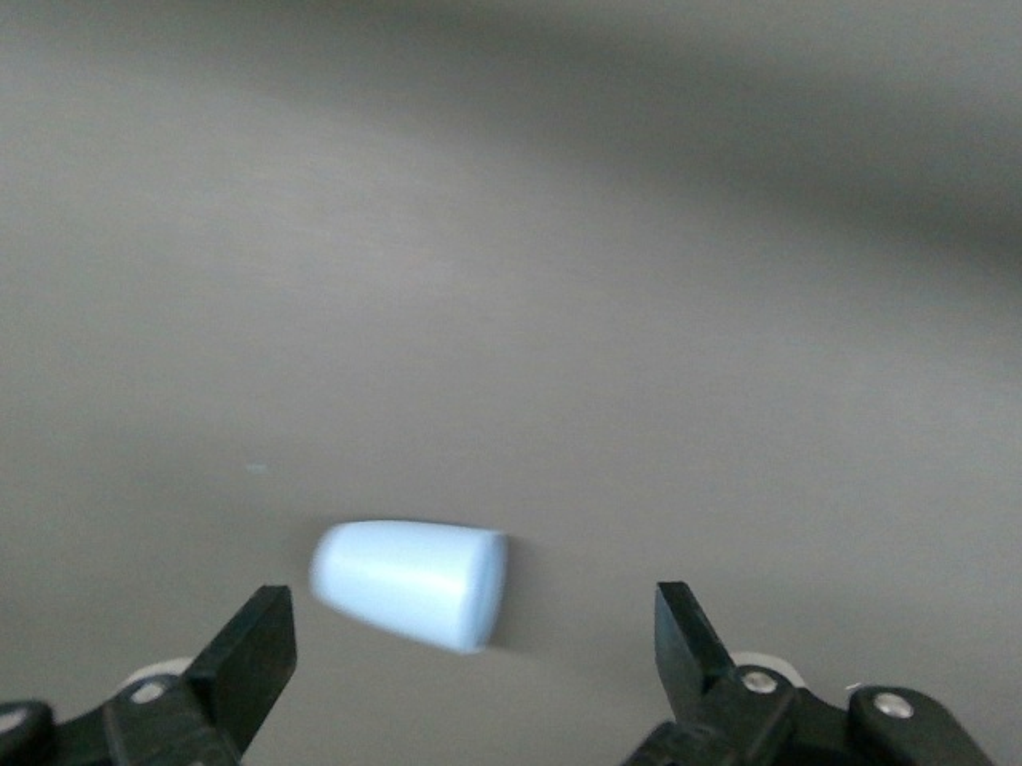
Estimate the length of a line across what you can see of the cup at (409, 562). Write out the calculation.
Actual size ~ 7.3 cm
Edges: (397, 634), (416, 523)
Size in the image = sqrt((416 - 397)**2 + (634 - 523)**2) = 113 px
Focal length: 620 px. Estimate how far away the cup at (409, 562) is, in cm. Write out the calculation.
Depth = focal length * actual size / size in the image = 620 * 7.3 / 113 = 40.1 cm
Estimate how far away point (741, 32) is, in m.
0.42
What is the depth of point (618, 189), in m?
0.43
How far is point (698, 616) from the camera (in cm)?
13.0
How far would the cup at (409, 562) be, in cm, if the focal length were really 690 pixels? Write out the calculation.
Depth = focal length * actual size / size in the image = 690 * 7.3 / 113 = 44.6 cm
